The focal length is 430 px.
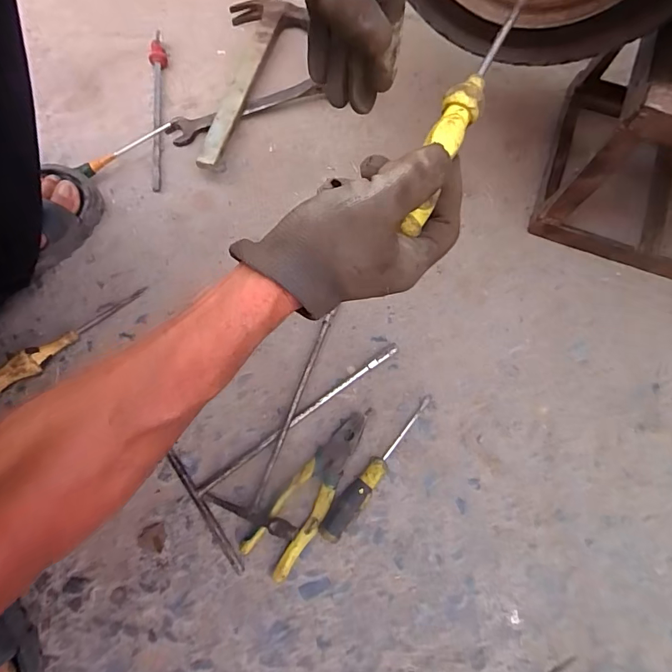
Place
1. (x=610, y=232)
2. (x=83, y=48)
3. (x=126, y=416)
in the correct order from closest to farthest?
(x=126, y=416) < (x=610, y=232) < (x=83, y=48)

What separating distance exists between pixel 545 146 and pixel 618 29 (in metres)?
0.208

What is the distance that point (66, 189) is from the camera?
1.798 ft

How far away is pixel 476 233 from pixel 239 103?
0.378 metres

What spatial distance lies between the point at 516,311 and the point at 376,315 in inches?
7.15

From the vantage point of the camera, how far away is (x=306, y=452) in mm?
488

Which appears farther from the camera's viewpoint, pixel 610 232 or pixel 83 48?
pixel 83 48

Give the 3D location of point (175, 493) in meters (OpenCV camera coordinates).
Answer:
(-0.182, 0.178, 0.483)

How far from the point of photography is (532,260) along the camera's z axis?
57.4 cm

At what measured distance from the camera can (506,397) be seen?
51.7cm

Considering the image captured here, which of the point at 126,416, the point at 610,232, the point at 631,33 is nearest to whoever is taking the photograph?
the point at 126,416

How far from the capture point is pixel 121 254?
567mm

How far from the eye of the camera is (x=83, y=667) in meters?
0.437

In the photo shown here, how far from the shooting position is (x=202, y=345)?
242 mm

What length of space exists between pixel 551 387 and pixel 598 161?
258 millimetres

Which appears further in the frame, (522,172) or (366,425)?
(522,172)

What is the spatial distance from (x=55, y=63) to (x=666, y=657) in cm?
110.7

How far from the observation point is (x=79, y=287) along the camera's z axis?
0.551 m

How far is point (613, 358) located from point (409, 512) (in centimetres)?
32.1

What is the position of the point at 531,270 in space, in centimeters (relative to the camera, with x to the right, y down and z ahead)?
(26.1, -8.8, 57.0)

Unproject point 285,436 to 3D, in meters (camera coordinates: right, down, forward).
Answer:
(-0.058, 0.117, 0.495)

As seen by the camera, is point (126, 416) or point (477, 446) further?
point (477, 446)

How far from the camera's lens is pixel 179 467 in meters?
0.481
